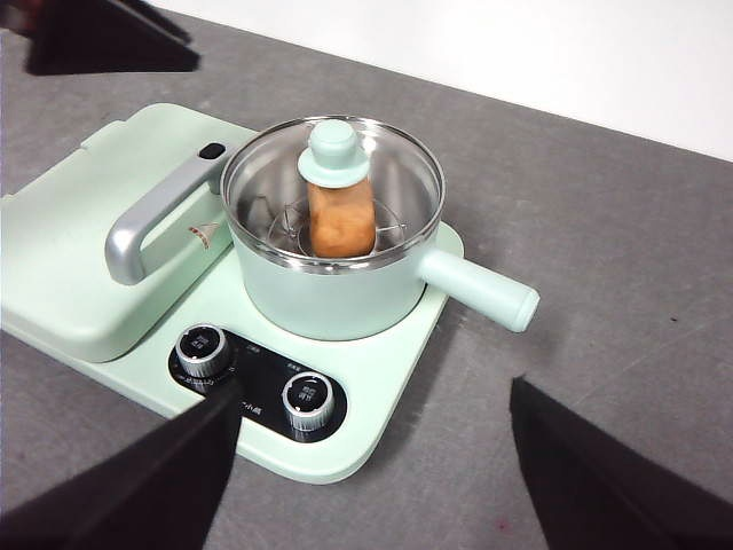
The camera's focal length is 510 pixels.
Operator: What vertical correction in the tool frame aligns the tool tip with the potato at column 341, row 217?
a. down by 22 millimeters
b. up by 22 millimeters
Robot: a
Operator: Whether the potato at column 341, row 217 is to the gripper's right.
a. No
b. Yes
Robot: a
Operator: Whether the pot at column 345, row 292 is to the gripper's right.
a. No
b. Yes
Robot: a
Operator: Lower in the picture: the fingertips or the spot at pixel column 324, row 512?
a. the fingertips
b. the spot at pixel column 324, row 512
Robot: b
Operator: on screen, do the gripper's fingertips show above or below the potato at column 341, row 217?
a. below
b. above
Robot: a
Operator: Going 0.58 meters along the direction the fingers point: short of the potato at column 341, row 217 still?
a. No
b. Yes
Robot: a
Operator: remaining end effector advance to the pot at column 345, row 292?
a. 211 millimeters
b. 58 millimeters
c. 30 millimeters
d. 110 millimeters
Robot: a
